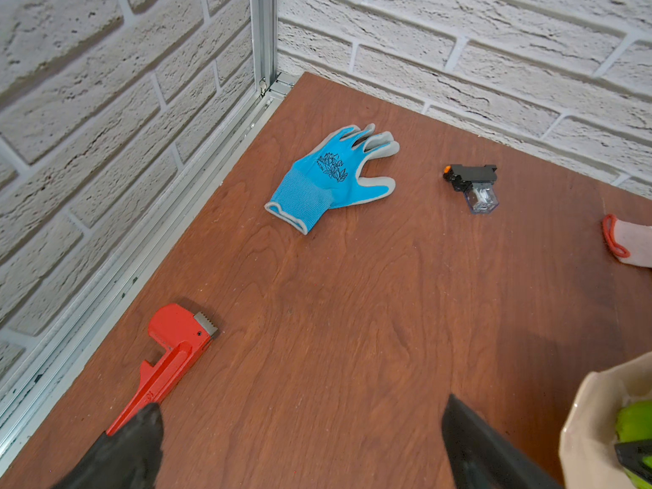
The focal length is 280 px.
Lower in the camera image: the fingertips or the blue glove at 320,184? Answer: the fingertips
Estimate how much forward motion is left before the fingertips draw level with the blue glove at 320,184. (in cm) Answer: 32 cm
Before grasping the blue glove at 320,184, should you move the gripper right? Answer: yes
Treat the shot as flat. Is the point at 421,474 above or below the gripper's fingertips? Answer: below
